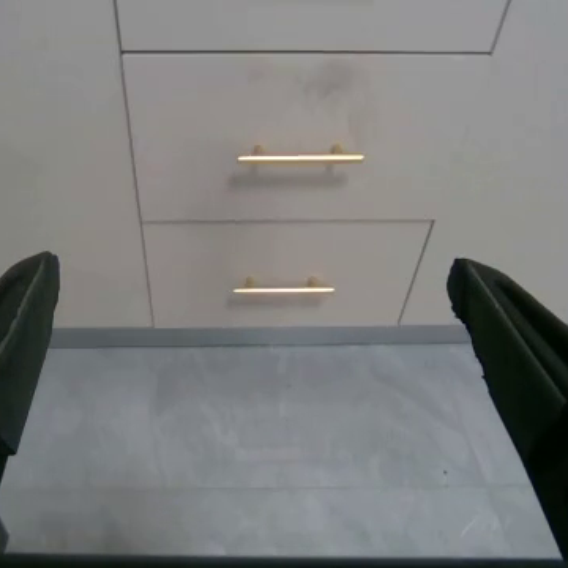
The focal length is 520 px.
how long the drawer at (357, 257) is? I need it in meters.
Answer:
0.386 m
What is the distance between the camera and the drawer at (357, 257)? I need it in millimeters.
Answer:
732 mm
